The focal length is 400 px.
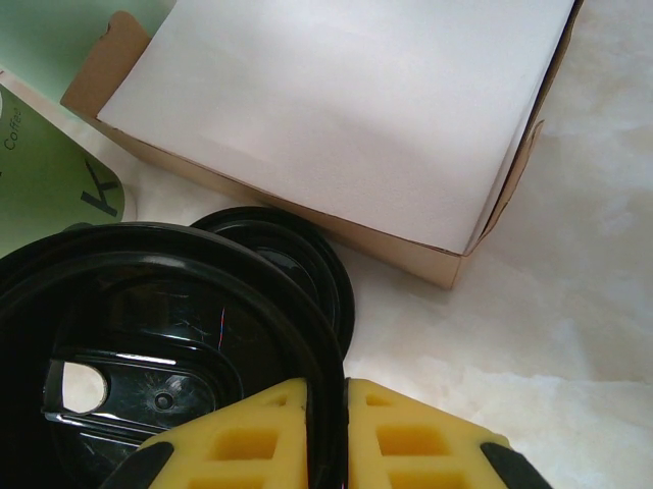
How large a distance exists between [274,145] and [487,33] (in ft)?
0.346

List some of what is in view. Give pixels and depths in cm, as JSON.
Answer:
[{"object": "black plastic lid", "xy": [173, 337], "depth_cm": 10.4}]

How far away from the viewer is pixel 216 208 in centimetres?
22.7

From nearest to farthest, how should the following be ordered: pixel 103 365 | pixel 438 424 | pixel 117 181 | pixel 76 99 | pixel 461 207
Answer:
pixel 438 424 < pixel 103 365 < pixel 461 207 < pixel 76 99 < pixel 117 181

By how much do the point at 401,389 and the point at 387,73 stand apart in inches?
5.63

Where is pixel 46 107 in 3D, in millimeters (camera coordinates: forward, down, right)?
(281, -100, -199)

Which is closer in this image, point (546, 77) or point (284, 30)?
point (546, 77)

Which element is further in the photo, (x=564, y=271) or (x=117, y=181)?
(x=117, y=181)

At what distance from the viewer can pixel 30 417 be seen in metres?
0.096

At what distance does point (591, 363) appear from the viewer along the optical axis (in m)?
0.166

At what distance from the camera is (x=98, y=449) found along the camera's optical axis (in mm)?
102

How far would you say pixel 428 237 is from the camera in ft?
0.511

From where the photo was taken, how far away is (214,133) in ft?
0.639

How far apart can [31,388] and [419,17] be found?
0.203 metres

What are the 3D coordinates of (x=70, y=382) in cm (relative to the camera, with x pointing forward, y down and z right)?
(10.3, 3.5, -6.6)

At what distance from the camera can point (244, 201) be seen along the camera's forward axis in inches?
8.02

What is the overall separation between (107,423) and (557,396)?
16.6 centimetres

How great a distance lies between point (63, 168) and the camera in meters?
0.180
